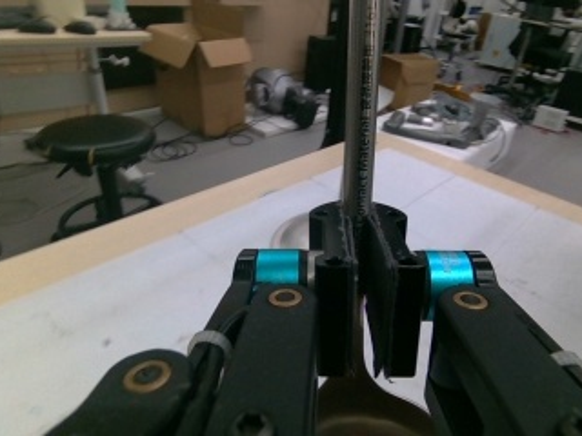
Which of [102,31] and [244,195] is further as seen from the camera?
[102,31]

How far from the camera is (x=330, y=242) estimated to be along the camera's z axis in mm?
86

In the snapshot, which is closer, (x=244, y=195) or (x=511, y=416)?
(x=511, y=416)

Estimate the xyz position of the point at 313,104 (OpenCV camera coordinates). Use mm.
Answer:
(149, -729, 2527)

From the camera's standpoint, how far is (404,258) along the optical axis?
0.079m

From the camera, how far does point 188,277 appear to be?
0.376 metres

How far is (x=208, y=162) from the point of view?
2050 mm

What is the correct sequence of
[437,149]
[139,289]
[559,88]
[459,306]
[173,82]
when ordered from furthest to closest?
[559,88], [173,82], [437,149], [139,289], [459,306]

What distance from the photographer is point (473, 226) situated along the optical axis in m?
0.481

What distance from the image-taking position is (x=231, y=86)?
2.264 metres

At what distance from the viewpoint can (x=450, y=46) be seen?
13.224 ft

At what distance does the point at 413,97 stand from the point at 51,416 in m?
2.949

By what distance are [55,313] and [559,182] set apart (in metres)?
2.495

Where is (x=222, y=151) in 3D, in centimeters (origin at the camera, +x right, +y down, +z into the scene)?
(-36.7, -36.2, 218.0)

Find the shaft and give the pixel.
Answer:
[359, 109]

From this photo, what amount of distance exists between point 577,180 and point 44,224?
267.3cm

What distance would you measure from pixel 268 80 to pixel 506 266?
239.1 centimetres

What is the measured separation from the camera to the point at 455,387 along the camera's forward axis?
68 mm
